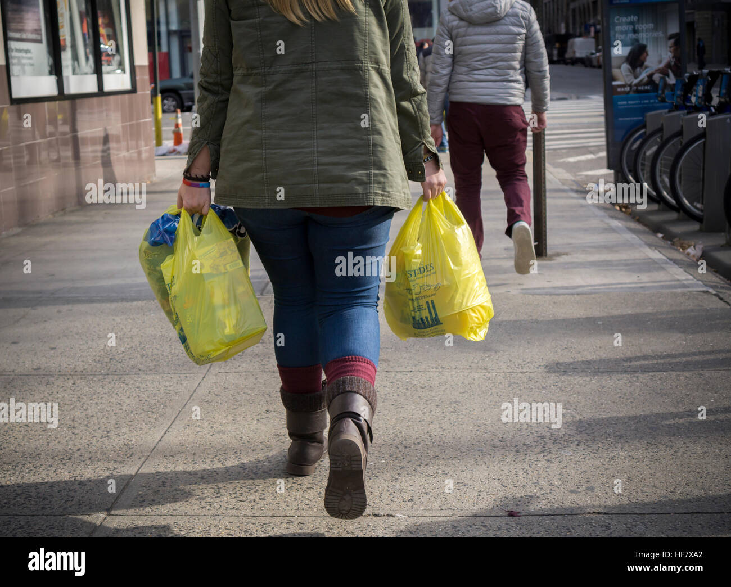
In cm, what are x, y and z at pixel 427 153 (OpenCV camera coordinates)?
(20, -45, 289)

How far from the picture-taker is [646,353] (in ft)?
14.5

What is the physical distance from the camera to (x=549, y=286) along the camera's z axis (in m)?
5.85

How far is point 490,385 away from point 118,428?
63.5 inches

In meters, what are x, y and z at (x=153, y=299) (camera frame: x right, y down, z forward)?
(-1.35, 0.04, 5.73)

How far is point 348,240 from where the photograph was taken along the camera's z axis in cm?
262

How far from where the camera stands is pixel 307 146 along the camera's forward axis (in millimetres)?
2557

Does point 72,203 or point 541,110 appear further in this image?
point 72,203

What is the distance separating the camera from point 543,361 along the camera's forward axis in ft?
14.3

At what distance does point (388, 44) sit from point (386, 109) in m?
0.20

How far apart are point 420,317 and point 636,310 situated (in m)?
2.54

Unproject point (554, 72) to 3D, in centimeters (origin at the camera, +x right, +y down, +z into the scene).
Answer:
(1071, -1256, 5116)

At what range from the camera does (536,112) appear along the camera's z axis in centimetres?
596

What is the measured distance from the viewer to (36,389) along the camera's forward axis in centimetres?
409

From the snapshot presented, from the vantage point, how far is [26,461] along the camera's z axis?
332 centimetres

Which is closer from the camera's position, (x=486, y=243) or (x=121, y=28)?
(x=486, y=243)

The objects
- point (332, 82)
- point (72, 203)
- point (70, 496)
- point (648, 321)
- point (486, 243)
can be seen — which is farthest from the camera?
point (72, 203)

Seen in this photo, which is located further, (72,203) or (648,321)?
(72,203)

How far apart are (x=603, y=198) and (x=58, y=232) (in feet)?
17.9

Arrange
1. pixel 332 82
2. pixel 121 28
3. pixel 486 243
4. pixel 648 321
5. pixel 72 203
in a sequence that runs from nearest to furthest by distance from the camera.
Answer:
pixel 332 82, pixel 648 321, pixel 486 243, pixel 72 203, pixel 121 28

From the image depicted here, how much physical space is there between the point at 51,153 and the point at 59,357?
4.90m

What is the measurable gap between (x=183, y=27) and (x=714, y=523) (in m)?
26.5

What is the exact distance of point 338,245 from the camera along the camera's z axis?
2.62m
